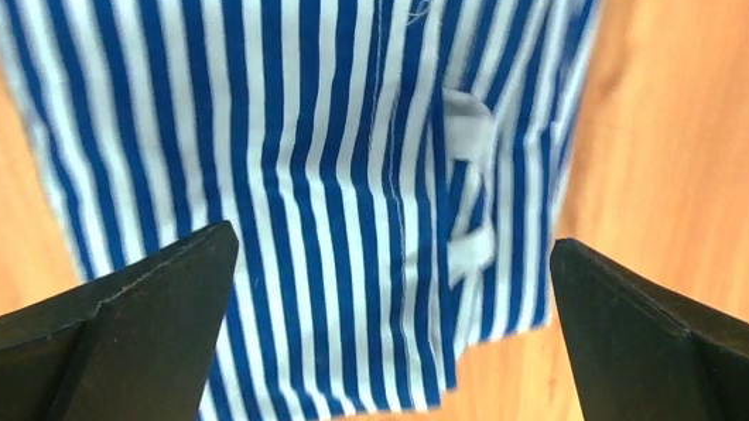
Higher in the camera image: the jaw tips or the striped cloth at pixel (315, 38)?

the striped cloth at pixel (315, 38)

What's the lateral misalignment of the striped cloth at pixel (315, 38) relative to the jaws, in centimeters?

2.3 left

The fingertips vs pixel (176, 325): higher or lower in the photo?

higher

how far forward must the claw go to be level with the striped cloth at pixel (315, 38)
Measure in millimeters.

53

